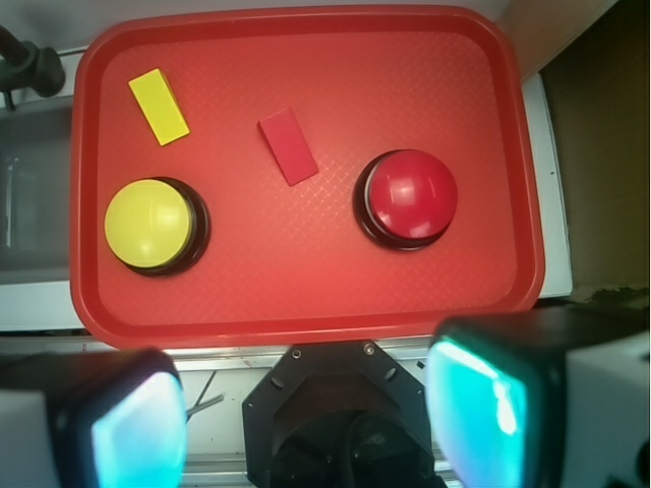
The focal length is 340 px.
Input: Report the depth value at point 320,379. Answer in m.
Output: 0.264 m
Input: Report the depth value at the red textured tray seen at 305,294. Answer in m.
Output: 0.297 m
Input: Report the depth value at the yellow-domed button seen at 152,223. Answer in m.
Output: 0.264 m
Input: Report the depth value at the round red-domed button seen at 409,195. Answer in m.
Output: 0.271 m
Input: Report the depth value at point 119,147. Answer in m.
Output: 0.303 m
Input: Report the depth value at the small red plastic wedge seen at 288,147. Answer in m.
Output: 0.293 m
